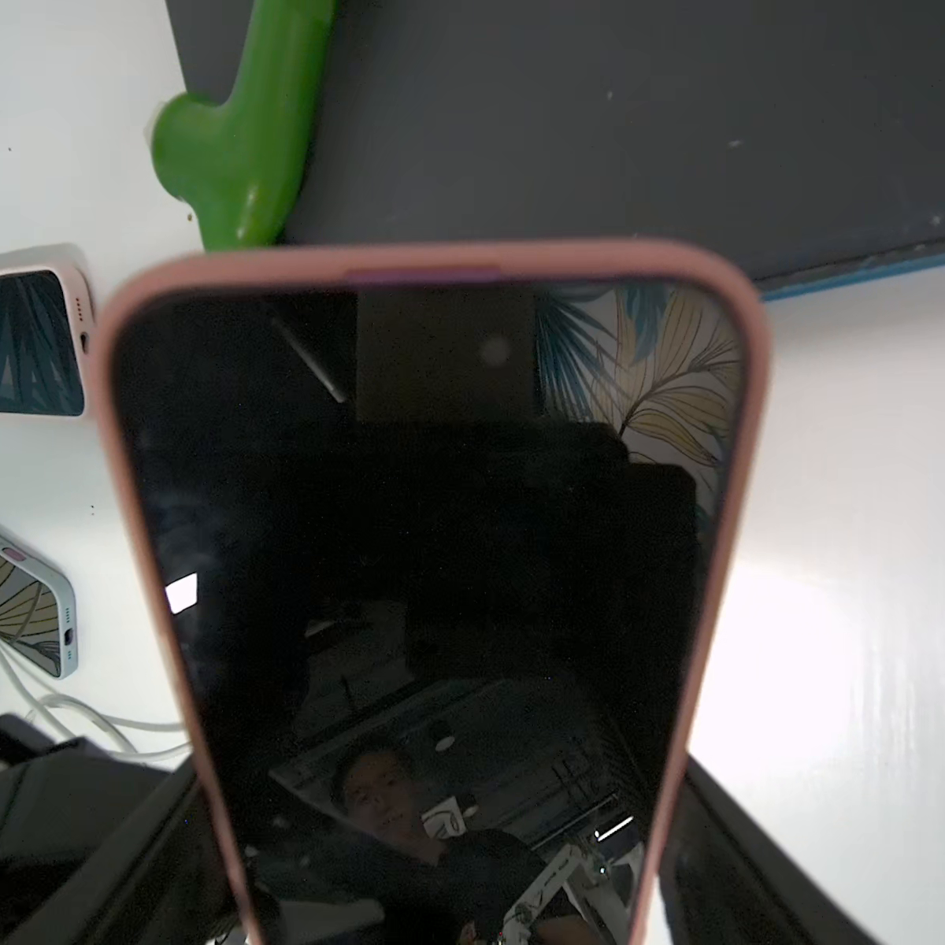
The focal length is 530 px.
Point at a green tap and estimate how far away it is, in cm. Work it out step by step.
Location: (231, 152)
Edges: (167, 104), (309, 132)
Size in pixels = √((309 - 167)² + (132 - 104)²) = 145 px
Physical size ≈ 3.9 cm
Distance = focal length · physical size / size in pixels = 530 · 3.9 / 145 = 14.3 cm
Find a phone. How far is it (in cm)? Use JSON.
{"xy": [0, 585], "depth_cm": 36.4}
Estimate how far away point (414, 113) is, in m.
0.14
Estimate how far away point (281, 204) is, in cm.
14.7
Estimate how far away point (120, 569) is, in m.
0.32
